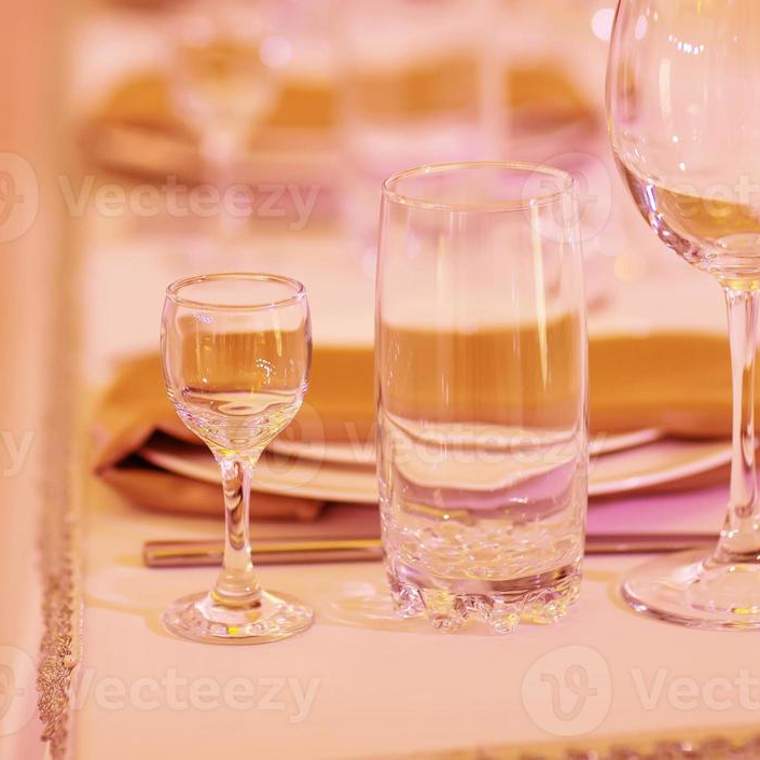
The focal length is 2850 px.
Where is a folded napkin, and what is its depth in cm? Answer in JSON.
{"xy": [344, 415], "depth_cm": 96.6}
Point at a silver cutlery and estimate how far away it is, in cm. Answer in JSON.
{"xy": [374, 547], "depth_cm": 91.3}
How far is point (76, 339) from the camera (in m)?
1.110
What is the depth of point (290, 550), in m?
0.912
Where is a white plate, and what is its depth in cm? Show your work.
Position in the image: (364, 479)
Endpoints: (146, 459), (731, 455)
Span in the image = √((731 − 146)² + (459 − 455)²) = 585 px
Real span ≈ 19.4 cm
Depth = focal length × real span / span in the image = 2850 × 19.4 / 585 = 94.5 cm
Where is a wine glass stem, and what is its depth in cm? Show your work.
Position in the image: (742, 466)
Endpoints: (742, 285), (742, 561)
Span in the image = 561 − 285 = 276 px
Real span ≈ 8.5 cm
Depth = focal length × real span / span in the image = 2850 × 8.5 / 276 = 87.8 cm
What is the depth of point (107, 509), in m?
0.952
